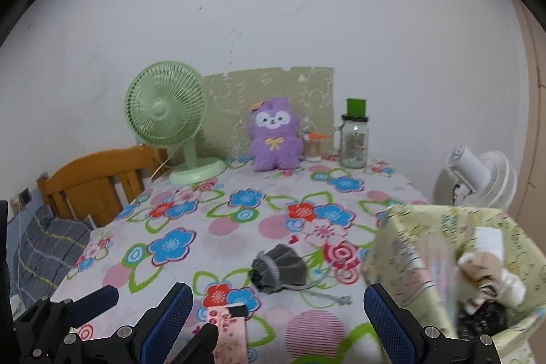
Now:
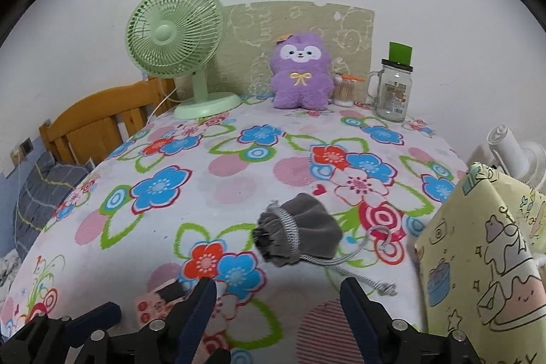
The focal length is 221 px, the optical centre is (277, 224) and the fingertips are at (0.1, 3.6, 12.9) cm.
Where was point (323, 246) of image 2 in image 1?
[296, 277]
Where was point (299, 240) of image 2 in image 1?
[279, 274]
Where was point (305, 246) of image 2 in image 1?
[283, 277]
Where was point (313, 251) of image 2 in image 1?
[289, 280]
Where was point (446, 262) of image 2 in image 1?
[381, 275]
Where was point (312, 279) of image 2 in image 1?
[291, 299]
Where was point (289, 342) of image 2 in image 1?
[280, 339]
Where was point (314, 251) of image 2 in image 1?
[290, 280]
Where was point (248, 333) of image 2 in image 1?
[252, 337]
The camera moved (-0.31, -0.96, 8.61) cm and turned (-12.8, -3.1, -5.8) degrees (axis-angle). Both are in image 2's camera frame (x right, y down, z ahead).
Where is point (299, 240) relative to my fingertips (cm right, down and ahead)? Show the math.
In image 1: (279, 274)
Lens distortion: too large to triangulate
Depth by eye ~ 14.6 cm
Right of the camera = (x - centre x) * depth / focal length = (299 - 277) * 14.6 / 221 = 1.5 cm
Down from the camera = (y - centre y) * depth / focal length = (240 - 224) * 14.6 / 221 = 1.1 cm
From the fingertips = (right, down, depth) - fingertips = (1.5, 1.1, 14.6) - (0.1, 3.6, 12.9) = (1.4, -2.5, 1.7) cm
If I closed now, would that point be between the fingertips? no
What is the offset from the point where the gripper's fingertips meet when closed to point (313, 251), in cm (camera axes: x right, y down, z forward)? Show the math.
In image 1: (289, 280)
Lens distortion: too large to triangulate
Depth by eye ~ 15.2 cm
Right of the camera = (x - centre x) * depth / focal length = (313 - 277) * 15.2 / 221 = 2.5 cm
Down from the camera = (y - centre y) * depth / focal length = (251 - 224) * 15.2 / 221 = 1.9 cm
From the fingertips = (right, down, depth) - fingertips = (2.5, 1.9, 15.2) - (0.1, 3.6, 12.9) = (2.4, -1.7, 2.3) cm
If I closed now, would that point be between the fingertips? no
